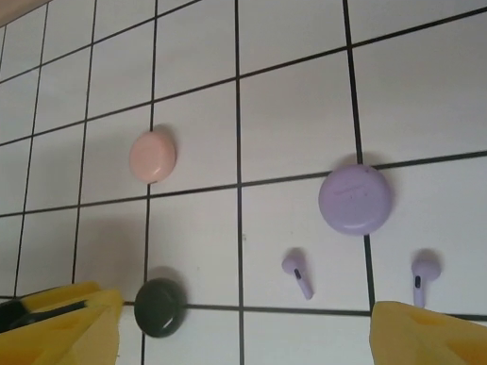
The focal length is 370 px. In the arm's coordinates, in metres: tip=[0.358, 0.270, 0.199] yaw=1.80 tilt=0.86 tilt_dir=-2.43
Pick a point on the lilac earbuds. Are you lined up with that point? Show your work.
Lilac earbuds: pixel (298, 275)
Spot straight below the gripper: (376, 300)
Offset right in the image ~ -0.048 m
Offset up in the image ~ 0.017 m
Image right, in the arm's axes = (cos(yaw), sin(yaw)) = (cos(1.80), sin(1.80)) = (-0.227, 0.974)
Image up, in the arm's axes = (-sin(yaw), cos(yaw)) = (-0.974, -0.227)
Move = offset right * image right + offset up * image up = -0.048 * (-0.227, 0.974) + 0.017 * (-0.974, -0.227) = (-0.006, -0.051) m
Goal = tip + move = (0.358, 0.270) + (-0.006, -0.051) = (0.352, 0.219) m
Length of the move = sqrt((-0.006)**2 + (-0.051)**2) = 0.051 m
Lined up (within 0.02 m)? 0.051 >= 0.02, so no
